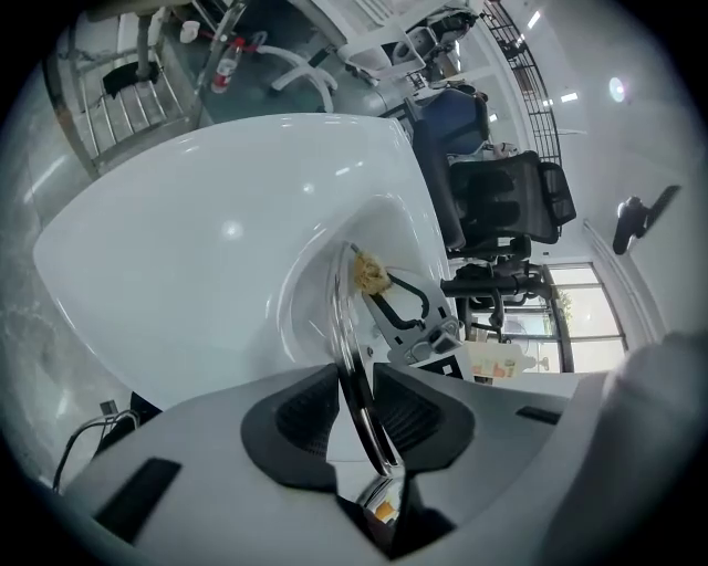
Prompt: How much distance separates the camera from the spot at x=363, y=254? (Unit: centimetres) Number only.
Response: 21.1

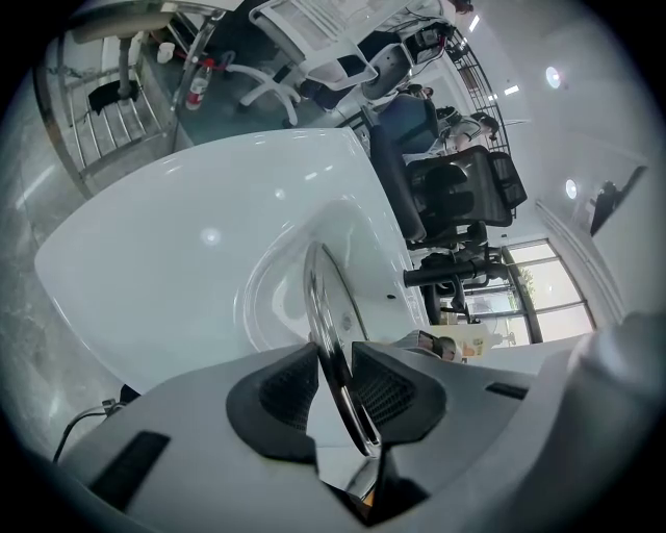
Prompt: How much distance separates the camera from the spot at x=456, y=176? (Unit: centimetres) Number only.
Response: 69.6

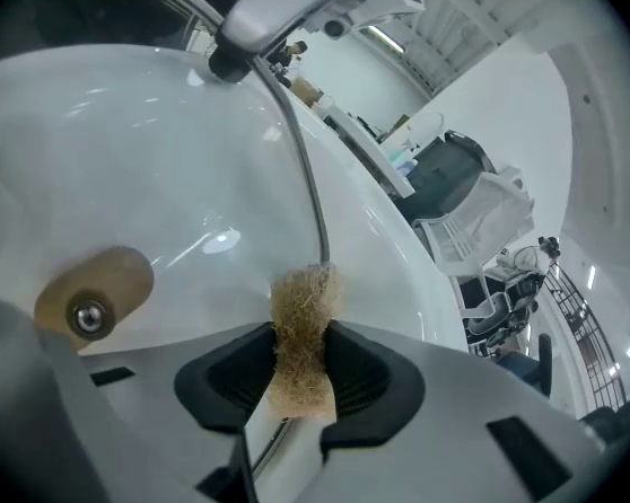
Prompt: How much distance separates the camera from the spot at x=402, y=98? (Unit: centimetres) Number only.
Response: 265.2

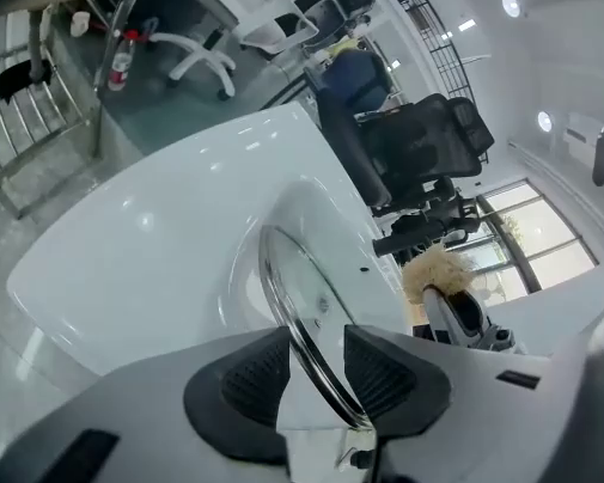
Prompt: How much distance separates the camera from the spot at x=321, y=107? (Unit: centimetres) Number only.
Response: 55.7

